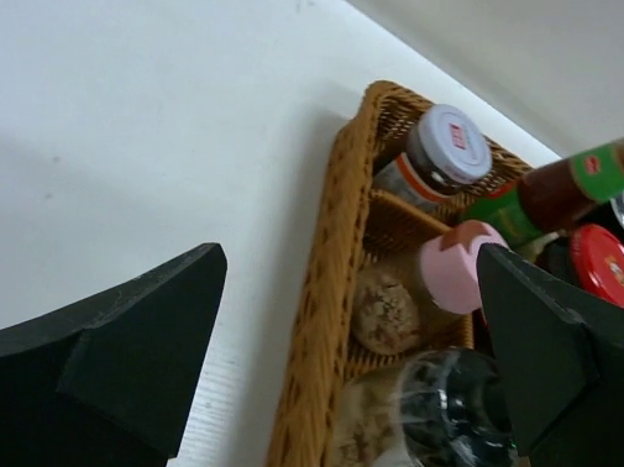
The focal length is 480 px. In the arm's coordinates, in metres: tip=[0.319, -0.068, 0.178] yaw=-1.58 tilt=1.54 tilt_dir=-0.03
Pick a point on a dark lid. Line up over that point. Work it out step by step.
Dark lid: at (454, 423)
Spot straight below the gripper: (175, 383)
Error right in the picture ≈ 0.085 m
Error up in the picture ≈ -0.030 m
Picture right, in the arm's axes = (cos(yaw), sin(yaw)) = (cos(-1.58), sin(-1.58)) = (-0.009, -1.000)
Picture up, in the arm's axes = (-sin(yaw), cos(yaw)) = (1.000, -0.009)
Move = error right · picture right + error up · picture up = 0.085 · (-0.009, -1.000) + (-0.030) · (1.000, -0.009) = (-0.031, -0.085) m
Target = tip + move = (0.319, -0.068) + (-0.031, -0.085) = (0.288, -0.153) m
Length of the move = √((-0.031)² + (-0.085)²) = 0.090 m
Lined up before the move (within 0.02 m)? 0.090 ≥ 0.02, so no
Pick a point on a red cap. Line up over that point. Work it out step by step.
Red cap: at (607, 266)
Spot straight below the gripper: (175, 383)
Error right in the picture ≈ 0.201 m
Error up in the picture ≈ 0.069 m
Picture right, in the arm's axes = (cos(yaw), sin(yaw)) = (cos(-1.58), sin(-1.58)) = (-0.009, -1.000)
Picture up, in the arm's axes = (-sin(yaw), cos(yaw)) = (1.000, -0.009)
Move = error right · picture right + error up · picture up = 0.201 · (-0.009, -1.000) + 0.069 · (1.000, -0.009) = (0.067, -0.202) m
Target = tip + move = (0.319, -0.068) + (0.067, -0.202) = (0.386, -0.270) m
Length of the move = √(0.067² + (-0.202)²) = 0.213 m
Lined up before the move (within 0.02 m)? 0.213 ≥ 0.02, so no
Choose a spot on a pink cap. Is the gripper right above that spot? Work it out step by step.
Pink cap: at (462, 263)
Spot straight below the gripper: (175, 383)
Error right in the picture ≈ 0.105 m
Error up in the picture ≈ 0.053 m
Picture right, in the arm's axes = (cos(yaw), sin(yaw)) = (cos(-1.58), sin(-1.58)) = (-0.009, -1.000)
Picture up, in the arm's axes = (-sin(yaw), cos(yaw)) = (1.000, -0.009)
Move = error right · picture right + error up · picture up = 0.105 · (-0.009, -1.000) + 0.053 · (1.000, -0.009) = (0.052, -0.105) m
Target = tip + move = (0.319, -0.068) + (0.052, -0.105) = (0.371, -0.173) m
Length of the move = √(0.052² + (-0.105)²) = 0.117 m
Lined up (within 0.02 m)? 0.117 ≥ 0.02, so no
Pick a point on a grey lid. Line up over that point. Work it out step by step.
Grey lid: at (454, 142)
Spot straight below the gripper: (175, 383)
Error right in the picture ≈ 0.121 m
Error up in the picture ≈ 0.157 m
Picture right, in the arm's axes = (cos(yaw), sin(yaw)) = (cos(-1.58), sin(-1.58)) = (-0.009, -1.000)
Picture up, in the arm's axes = (-sin(yaw), cos(yaw)) = (1.000, -0.009)
Move = error right · picture right + error up · picture up = 0.121 · (-0.009, -1.000) + 0.157 · (1.000, -0.009) = (0.156, -0.122) m
Target = tip + move = (0.319, -0.068) + (0.156, -0.122) = (0.475, -0.190) m
Length of the move = √(0.156² + (-0.122)²) = 0.198 m
Lined up before the move (within 0.02 m)? 0.198 ≥ 0.02, so no
